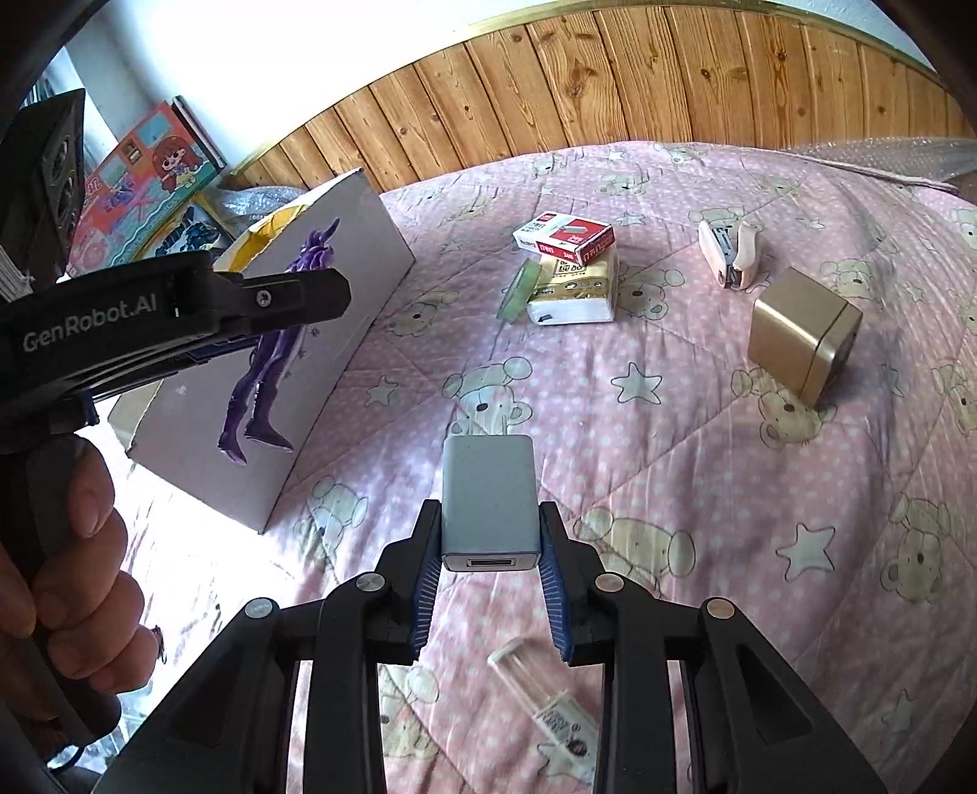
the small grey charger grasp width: 29 mm
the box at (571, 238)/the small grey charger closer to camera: The small grey charger
